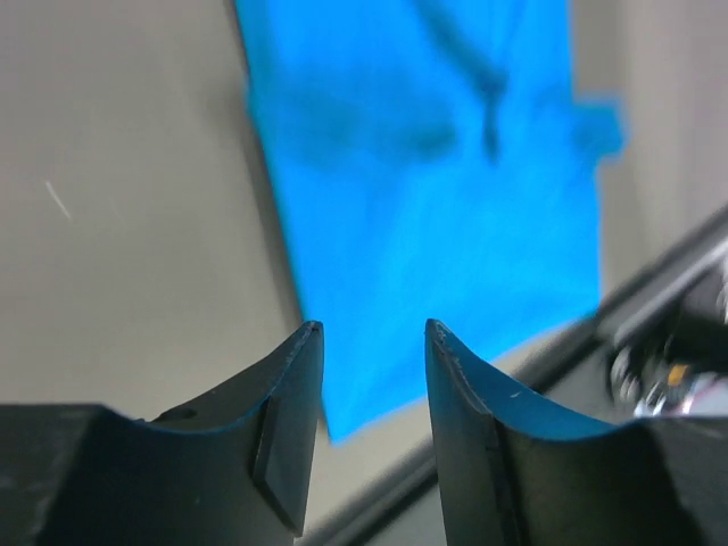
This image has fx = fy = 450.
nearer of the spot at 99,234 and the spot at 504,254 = spot at 99,234
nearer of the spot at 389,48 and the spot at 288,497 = spot at 288,497
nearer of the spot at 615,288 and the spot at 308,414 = spot at 308,414
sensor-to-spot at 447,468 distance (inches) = 4
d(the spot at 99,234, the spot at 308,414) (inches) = 5
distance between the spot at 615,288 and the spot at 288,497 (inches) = 15
